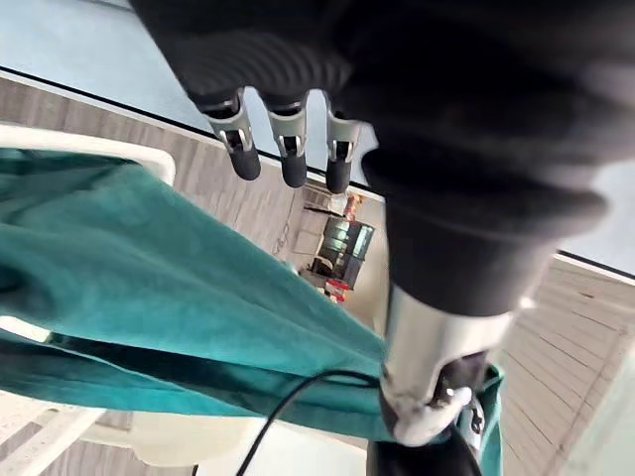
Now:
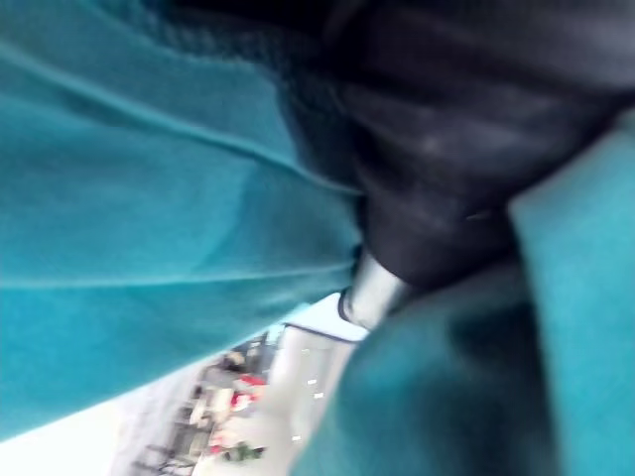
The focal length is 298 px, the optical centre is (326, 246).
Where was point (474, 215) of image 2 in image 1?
moved
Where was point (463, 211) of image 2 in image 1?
moved
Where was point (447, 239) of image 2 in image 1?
moved
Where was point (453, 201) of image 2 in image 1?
moved
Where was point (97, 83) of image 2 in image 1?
out of view
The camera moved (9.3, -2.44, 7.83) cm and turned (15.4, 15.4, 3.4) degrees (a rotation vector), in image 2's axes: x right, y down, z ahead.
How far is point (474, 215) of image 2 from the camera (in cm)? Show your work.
In image 1: it moved, so can't triangulate
Depth ≈ 6.4 cm
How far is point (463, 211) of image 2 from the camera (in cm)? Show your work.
In image 1: it moved, so can't triangulate
Depth ≈ 6.3 cm
